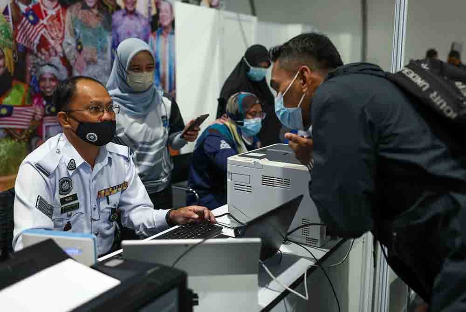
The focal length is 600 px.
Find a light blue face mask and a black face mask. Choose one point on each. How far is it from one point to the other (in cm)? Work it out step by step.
Light blue face mask: pixel (290, 112), depth ~ 184.1 cm
Black face mask: pixel (97, 132), depth ~ 182.3 cm
Gap in the image plane ~ 58.9 cm
Depth gap = 184.1 - 182.3 = 1.8 cm
Total distance = sqrt(gap in the image plane**2 + depth gap**2) = sqrt(58.9**2 + 1.8**2) = 58.9 cm
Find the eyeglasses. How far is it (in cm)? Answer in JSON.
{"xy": [98, 110], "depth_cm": 183.9}
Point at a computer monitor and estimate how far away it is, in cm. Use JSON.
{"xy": [199, 254], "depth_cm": 141.0}
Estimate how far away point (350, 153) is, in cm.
145.2
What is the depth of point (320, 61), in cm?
175.5
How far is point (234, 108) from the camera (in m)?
2.47
